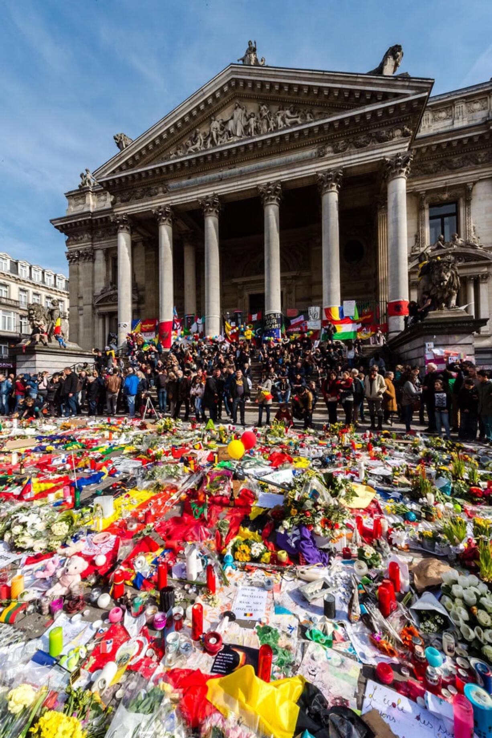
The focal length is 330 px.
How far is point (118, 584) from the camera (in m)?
2.924
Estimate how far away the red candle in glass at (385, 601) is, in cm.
267.6
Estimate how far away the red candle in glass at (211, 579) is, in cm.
300.0
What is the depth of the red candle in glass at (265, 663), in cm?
207.8
